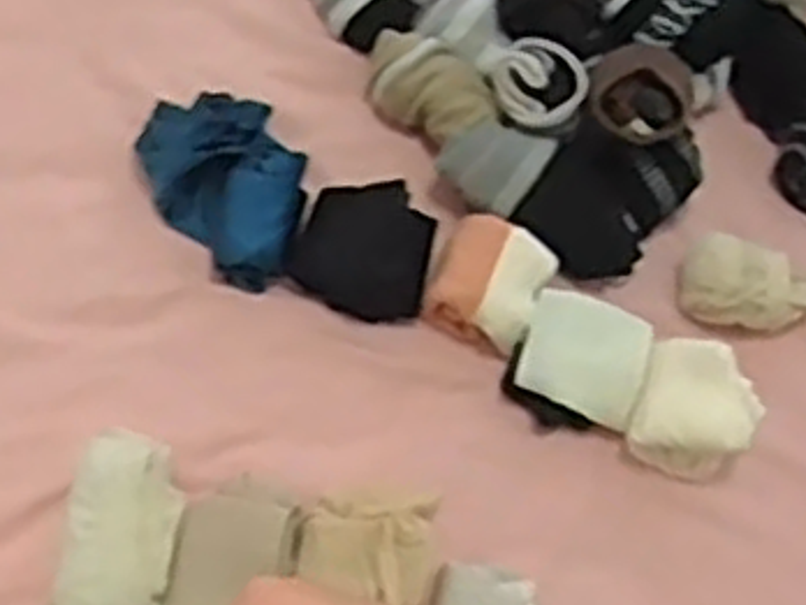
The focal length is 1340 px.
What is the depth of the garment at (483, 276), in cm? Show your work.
Edges: (517, 226), (456, 335)
Physical size ≈ 7.5 cm
Apparent size = √((517 − 456)² + (335 − 226)²) = 125 px
Distance = focal length × physical size ÷ apparent size = 1340 × 7.5 ÷ 125 = 80.4 cm
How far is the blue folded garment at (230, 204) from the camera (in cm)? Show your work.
Edges: (222, 92), (223, 283)
Physical size ≈ 11.7 cm
Apparent size = √((223 − 222)² + (283 − 92)²) = 191 px
Distance = focal length × physical size ÷ apparent size = 1340 × 11.7 ÷ 191 = 82.1 cm
